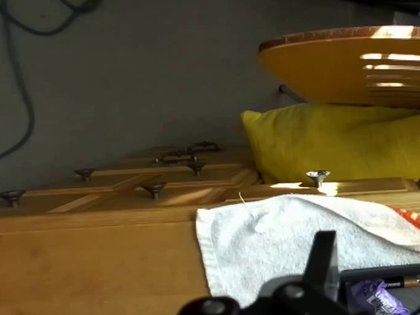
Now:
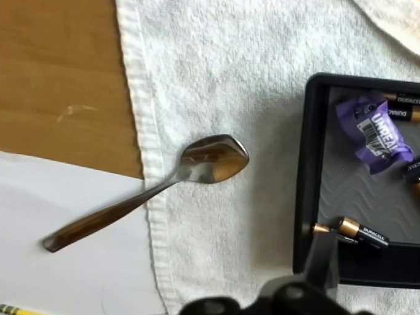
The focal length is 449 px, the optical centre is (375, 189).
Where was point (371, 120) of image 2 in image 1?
[375, 296]
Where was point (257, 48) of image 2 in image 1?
[292, 260]
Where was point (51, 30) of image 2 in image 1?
[163, 275]
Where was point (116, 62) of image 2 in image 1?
[203, 286]
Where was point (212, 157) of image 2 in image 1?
out of view
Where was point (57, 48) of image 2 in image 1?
[167, 285]
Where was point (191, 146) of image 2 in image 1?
out of view
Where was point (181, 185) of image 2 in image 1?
out of view
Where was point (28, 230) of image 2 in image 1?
out of view
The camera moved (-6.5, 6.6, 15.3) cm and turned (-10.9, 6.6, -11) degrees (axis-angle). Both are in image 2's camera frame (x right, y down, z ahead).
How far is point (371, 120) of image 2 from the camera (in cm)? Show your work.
Match in image 1: (375, 296)
Lens distortion: small
Corrected for the turn = (375, 296) rotated by (10.9, -6.6, 11) degrees = (312, 203)
Disparity in y = 203 − 120 = 83 px
Pixels from centre = 203 − 189 = 14 px
Depth = (focal length × move down − pixels from centre × move ahead) ÷ disparity = (449 × 6.6 − 14 × 15.3) ÷ 83 = (2963.4 − 214.2) ÷ 83 = 2749.2 ÷ 83 = 33.1 cm
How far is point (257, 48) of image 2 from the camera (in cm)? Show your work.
Match in image 1: (292, 260)
Lens distortion: small
Corrected for the turn = (292, 260) rotated by (10.9, -6.6, 11) degrees = (234, 153)
Disparity in y = 153 − 48 = 105 px
Pixels from centre = 153 − 189 = -36 px
Depth = (focal length × move down − pixels from centre × move ahead) ÷ disparity = (449 × 6.6 − (-36) × 15.3) ÷ 105 = (2963.4 − (-550.8)) ÷ 105 = 3514.2 ÷ 105 = 33.5 cm
